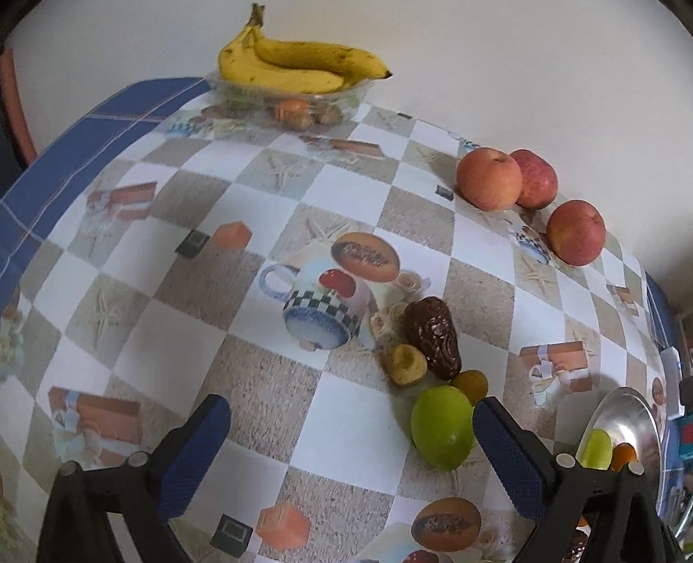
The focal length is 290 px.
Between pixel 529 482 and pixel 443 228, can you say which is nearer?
pixel 529 482

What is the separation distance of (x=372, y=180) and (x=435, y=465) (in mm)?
240

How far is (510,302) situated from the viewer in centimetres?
22.2

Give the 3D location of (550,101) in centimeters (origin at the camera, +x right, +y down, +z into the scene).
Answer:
(27.0, -25.4, 26.8)

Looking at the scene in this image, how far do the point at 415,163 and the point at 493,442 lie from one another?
0.971ft

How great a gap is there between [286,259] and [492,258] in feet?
0.585

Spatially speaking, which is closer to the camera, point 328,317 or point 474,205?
point 328,317

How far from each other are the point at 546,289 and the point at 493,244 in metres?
0.071

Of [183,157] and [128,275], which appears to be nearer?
[128,275]

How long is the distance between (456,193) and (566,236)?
0.442 ft

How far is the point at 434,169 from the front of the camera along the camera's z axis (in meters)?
0.311

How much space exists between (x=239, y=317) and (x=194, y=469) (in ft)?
0.397

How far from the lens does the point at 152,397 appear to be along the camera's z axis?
141 mm

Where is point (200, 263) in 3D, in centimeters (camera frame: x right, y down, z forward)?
(-10.6, -1.5, 19.5)

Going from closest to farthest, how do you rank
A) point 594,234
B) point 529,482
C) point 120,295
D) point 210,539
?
1. point 529,482
2. point 210,539
3. point 120,295
4. point 594,234

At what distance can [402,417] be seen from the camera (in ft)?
0.541

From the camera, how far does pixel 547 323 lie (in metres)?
0.218

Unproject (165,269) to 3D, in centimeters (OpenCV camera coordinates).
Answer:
(-13.3, -1.2, 18.7)

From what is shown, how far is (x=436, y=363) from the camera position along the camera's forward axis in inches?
6.75

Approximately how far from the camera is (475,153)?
0.856ft

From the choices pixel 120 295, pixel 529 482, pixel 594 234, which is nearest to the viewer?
pixel 529 482

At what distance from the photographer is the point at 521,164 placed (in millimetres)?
281

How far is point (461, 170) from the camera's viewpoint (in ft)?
0.891
